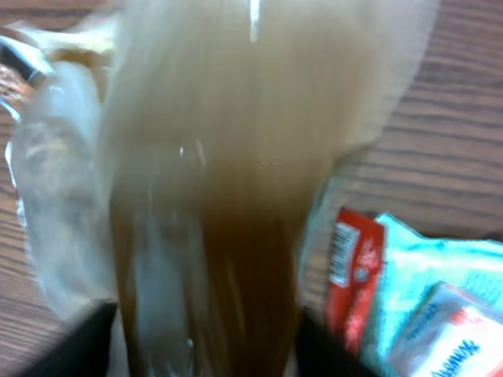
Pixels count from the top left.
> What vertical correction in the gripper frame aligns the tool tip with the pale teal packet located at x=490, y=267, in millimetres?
down by 31 millimetres
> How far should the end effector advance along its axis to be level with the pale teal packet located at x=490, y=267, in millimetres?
63 millimetres
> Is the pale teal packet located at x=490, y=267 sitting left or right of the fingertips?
right
